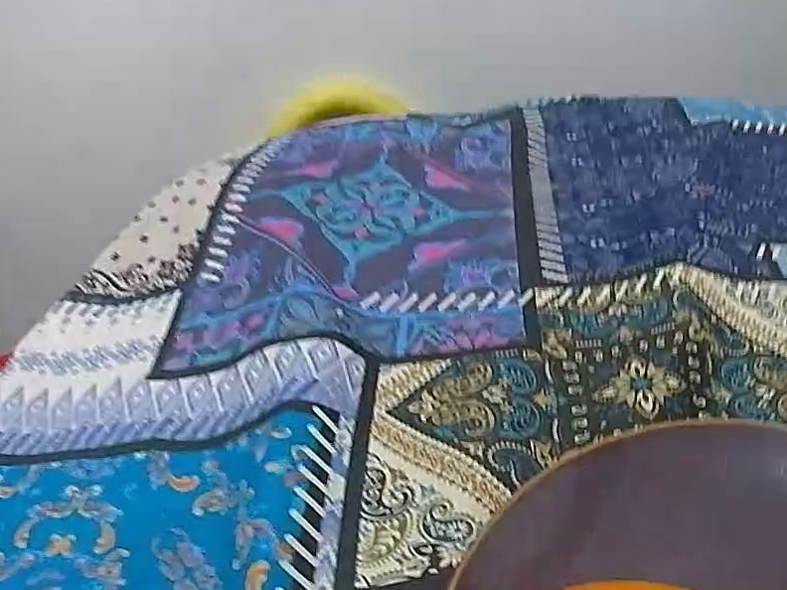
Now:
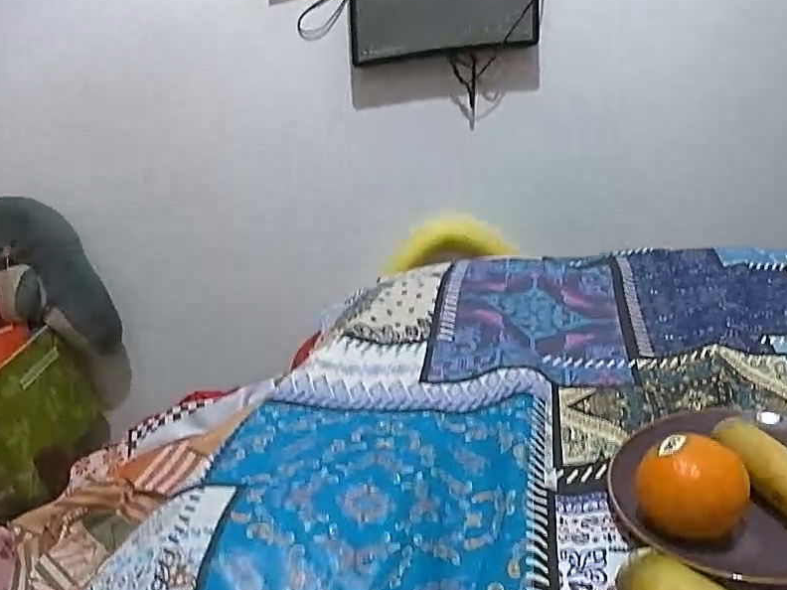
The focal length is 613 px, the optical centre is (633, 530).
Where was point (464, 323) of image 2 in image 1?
[242, 245]
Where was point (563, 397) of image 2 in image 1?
[385, 389]
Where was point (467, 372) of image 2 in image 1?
[225, 350]
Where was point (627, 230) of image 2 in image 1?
[556, 84]
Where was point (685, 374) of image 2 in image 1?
[623, 323]
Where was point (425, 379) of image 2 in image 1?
[160, 370]
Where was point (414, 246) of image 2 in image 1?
[291, 118]
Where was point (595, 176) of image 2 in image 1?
[520, 21]
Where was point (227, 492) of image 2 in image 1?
out of view
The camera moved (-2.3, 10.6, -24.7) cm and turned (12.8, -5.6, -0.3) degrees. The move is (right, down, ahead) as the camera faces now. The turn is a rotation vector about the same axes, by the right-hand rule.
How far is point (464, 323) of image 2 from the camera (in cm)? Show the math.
Match in image 1: (242, 245)
Lens distortion: too large to triangulate
Depth ≈ 55.5 cm
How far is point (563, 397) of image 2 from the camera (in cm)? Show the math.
Match in image 1: (385, 389)
Lens distortion: too large to triangulate
Depth ≈ 50.5 cm
